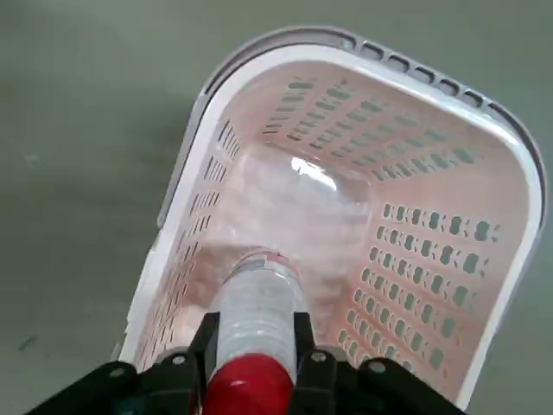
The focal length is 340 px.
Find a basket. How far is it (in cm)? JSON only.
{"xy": [333, 153], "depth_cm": 31.3}
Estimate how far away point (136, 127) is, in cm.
31.3
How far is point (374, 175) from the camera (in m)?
0.322
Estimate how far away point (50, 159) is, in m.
0.305
